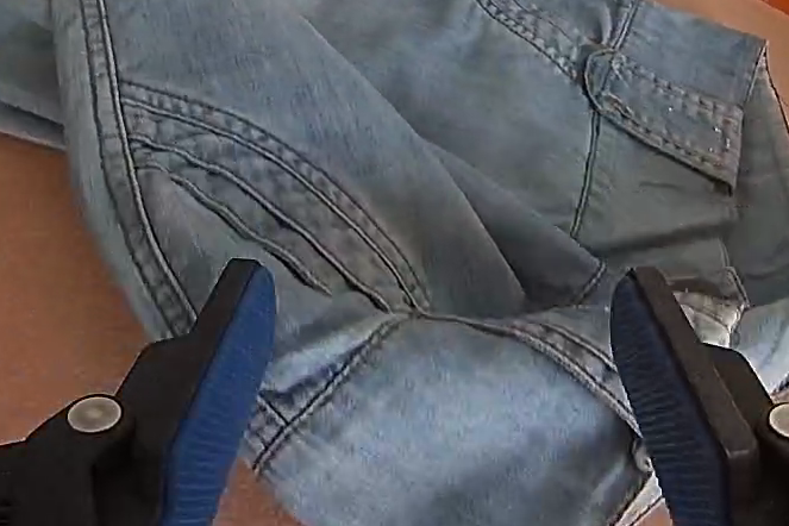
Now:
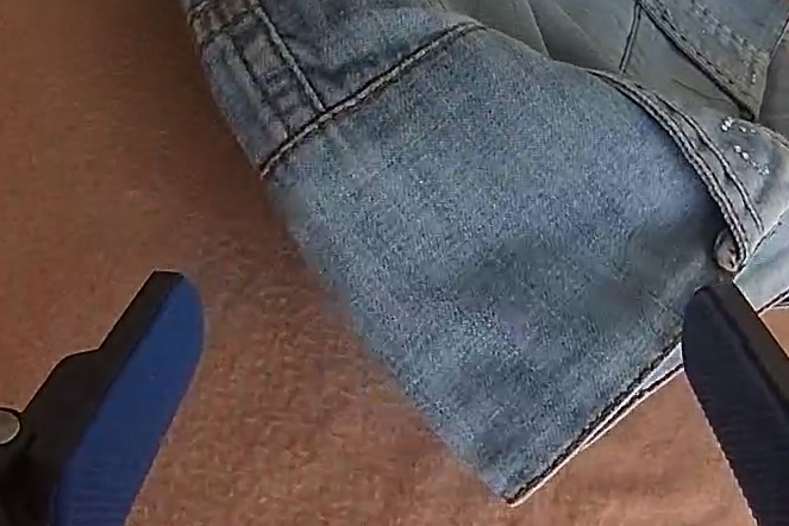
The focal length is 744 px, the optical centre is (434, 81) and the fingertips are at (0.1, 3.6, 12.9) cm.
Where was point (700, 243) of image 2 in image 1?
[618, 451]
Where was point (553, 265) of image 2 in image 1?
[494, 496]
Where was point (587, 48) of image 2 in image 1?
[533, 220]
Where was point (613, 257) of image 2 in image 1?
[543, 479]
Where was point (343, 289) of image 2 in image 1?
out of view
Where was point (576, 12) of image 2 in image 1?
[524, 169]
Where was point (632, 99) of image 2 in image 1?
[540, 352]
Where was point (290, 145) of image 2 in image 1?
[268, 454]
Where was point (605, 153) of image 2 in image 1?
[520, 405]
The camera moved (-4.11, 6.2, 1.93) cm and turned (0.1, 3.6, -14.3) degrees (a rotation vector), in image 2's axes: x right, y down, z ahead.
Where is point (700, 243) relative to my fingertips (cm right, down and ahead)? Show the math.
In image 1: (618, 451)
Lens distortion: too large to triangulate
Estimated depth: about 14.2 cm
Right of the camera: about 5.4 cm
Down from the camera: about 3.3 cm
Offset = (right, down, depth) - fingertips = (5.4, 3.3, 14.2) - (0.1, 3.6, 12.9) = (5.3, -0.3, 1.3) cm
If I closed now, would that point be between the fingertips? no
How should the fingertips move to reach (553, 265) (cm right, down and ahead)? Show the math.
In image 1: (494, 496)
Lens distortion: too large to triangulate
Estimated depth: about 13.4 cm
Right of the camera = (x - centre x) * depth / focal length = (553 - 434) * 13.4 / 744 = 2.1 cm
Down from the camera = (y - centre y) * depth / focal length = (265 - 81) * 13.4 / 744 = 3.3 cm
Offset = (right, down, depth) - fingertips = (2.1, 3.3, 13.4) - (0.1, 3.6, 12.9) = (2.0, -0.3, 0.5) cm
If I closed now, would that point be between the fingertips? maybe
